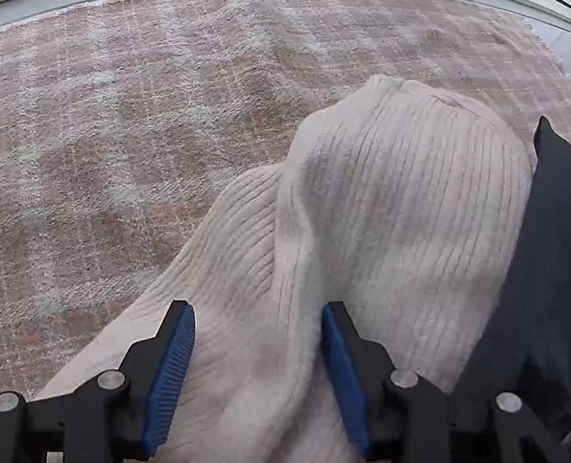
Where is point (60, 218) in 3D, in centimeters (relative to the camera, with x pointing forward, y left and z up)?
(14.7, 10.5, 0.5)

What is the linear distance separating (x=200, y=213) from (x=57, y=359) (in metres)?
0.095

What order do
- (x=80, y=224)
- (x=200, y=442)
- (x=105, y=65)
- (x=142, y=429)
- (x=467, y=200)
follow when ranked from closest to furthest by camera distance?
1. (x=142, y=429)
2. (x=200, y=442)
3. (x=467, y=200)
4. (x=80, y=224)
5. (x=105, y=65)

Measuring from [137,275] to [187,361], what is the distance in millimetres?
60

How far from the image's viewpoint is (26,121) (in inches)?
6.17

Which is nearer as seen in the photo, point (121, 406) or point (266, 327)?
point (121, 406)

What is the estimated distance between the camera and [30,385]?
11.9cm

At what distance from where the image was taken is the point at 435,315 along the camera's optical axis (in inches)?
4.46

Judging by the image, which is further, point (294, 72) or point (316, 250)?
point (294, 72)

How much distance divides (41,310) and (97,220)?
50 millimetres

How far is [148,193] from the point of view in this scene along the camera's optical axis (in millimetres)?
163

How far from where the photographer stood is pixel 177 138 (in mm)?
177

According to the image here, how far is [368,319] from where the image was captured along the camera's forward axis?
0.385 feet

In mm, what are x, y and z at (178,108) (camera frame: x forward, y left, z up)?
(183, 57, 67)

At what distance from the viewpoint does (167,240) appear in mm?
159

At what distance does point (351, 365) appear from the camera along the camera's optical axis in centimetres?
8.5

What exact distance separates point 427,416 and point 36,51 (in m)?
0.266
